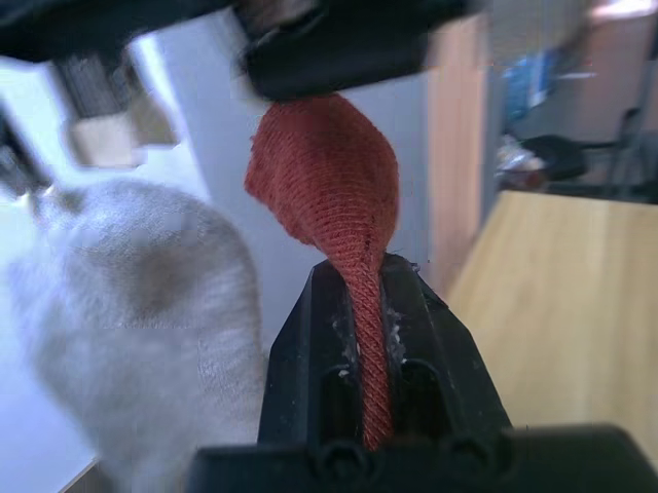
Question: What's the camera depth reading for the rust-red sock near (329, 175) (cm)?
Answer: 8.1 cm

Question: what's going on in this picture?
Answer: a close-up from a gripper camera shows a rust-red knitted fabric item between dark gripper parts, with a blurry pale fabric item on the left and a light wooden surface on the right.

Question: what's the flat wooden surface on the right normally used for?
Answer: it looks like a tabletop, which is normally used for putting things on or working at.

Question: Depth to the spot at (586, 399), please. Measure in cm.
Answer: 28.6 cm

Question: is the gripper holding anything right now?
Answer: yes, it's gripping a rust-red ribbed knit item that looks like a sock.

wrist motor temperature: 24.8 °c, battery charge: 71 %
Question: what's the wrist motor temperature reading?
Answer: 24.8 °c

